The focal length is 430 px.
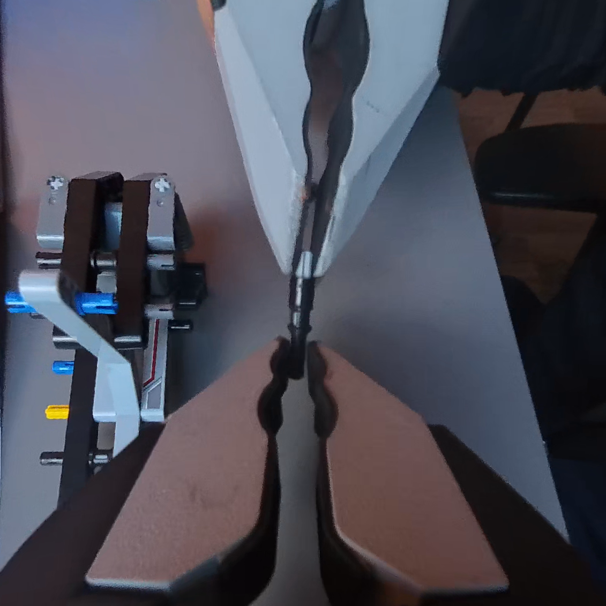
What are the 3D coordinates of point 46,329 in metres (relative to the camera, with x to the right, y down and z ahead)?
(-0.109, 0.014, 0.184)

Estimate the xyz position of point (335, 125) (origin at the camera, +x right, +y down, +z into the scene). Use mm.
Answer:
(9, -47, 135)

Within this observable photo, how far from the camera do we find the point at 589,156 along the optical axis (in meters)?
0.394

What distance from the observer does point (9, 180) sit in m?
0.231

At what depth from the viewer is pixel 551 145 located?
40.2 cm

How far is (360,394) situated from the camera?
4.02 inches

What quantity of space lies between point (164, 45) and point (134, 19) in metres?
0.033

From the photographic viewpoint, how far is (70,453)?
13.7 centimetres

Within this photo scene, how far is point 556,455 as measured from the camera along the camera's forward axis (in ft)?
0.661

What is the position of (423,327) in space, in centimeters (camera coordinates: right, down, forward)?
(5.5, 1.4, 19.8)

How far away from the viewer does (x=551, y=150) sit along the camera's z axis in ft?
1.310

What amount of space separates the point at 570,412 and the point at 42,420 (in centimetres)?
25.5

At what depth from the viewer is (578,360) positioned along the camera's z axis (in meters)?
0.240

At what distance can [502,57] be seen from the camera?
0.310 metres
